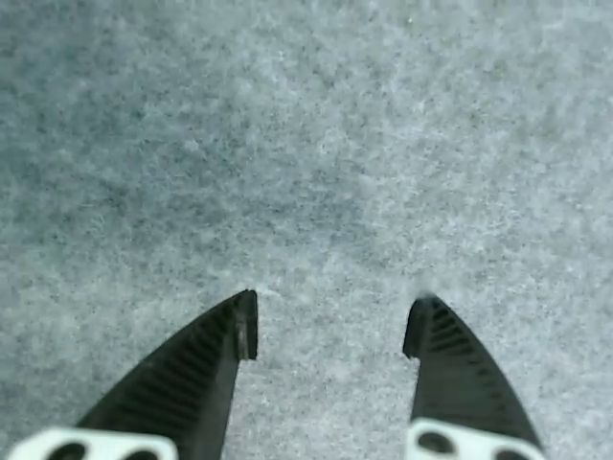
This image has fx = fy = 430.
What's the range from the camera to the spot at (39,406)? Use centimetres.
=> 15.6 cm
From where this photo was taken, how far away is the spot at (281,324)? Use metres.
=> 0.155 m
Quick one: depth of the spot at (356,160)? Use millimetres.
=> 146 mm
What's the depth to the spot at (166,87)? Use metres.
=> 0.138 m
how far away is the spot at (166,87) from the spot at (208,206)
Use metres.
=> 0.040 m
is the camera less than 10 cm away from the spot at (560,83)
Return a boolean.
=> false
